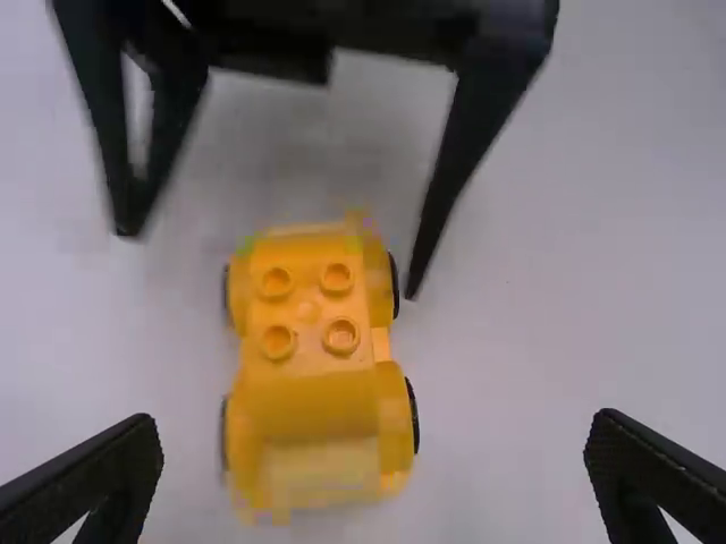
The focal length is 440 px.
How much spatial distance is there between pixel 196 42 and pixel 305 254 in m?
0.094

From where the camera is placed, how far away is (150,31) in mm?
136

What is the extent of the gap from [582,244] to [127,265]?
0.201m

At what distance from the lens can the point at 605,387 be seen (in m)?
0.178

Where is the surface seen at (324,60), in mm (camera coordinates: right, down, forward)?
(-18, -80, 163)

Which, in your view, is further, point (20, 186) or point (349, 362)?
point (20, 186)

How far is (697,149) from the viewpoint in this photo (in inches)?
9.25

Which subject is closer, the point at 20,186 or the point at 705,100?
the point at 20,186

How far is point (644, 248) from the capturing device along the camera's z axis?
0.679ft

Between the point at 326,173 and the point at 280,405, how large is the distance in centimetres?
12.4

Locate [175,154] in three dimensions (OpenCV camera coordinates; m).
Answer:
(-0.073, -0.045, 0.163)

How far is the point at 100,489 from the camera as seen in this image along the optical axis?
2.93 inches

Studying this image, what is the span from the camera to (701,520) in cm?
6.4

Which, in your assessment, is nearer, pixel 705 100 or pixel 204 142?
pixel 204 142

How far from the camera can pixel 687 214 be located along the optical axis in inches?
8.54

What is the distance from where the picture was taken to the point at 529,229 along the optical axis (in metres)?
0.206

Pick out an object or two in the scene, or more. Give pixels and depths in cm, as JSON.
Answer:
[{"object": "yellow car", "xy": [312, 375], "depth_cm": 11.8}]

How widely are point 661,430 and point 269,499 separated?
5.95 inches
